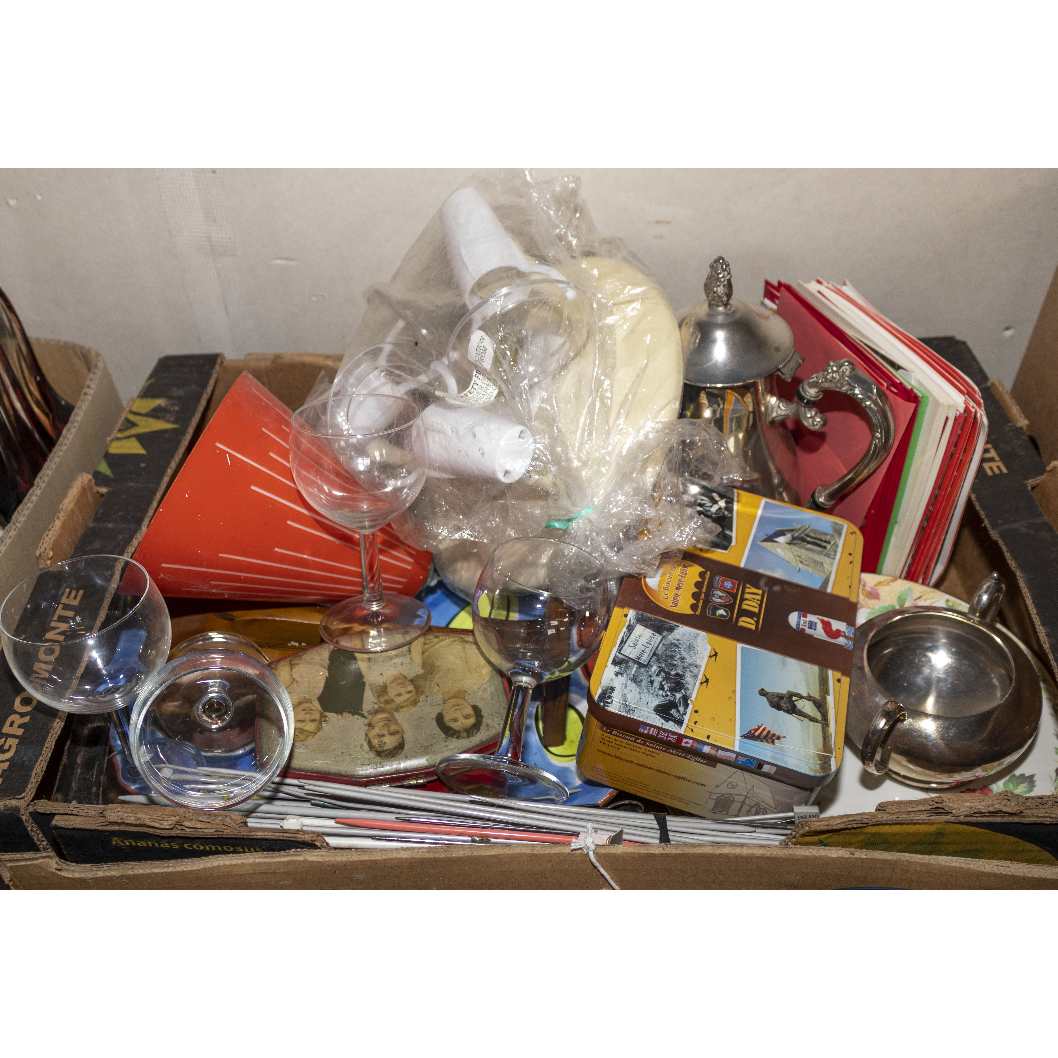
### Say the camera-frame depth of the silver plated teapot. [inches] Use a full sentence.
In camera coordinates, the silver plated teapot has a depth of 32.3 inches.

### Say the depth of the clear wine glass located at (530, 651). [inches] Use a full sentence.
In camera coordinates, the clear wine glass located at (530, 651) has a depth of 28.4 inches.

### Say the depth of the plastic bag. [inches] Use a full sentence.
In camera coordinates, the plastic bag has a depth of 29.8 inches.

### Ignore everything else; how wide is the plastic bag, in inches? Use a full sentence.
The span of the plastic bag from edge to edge is 10.1 inches.

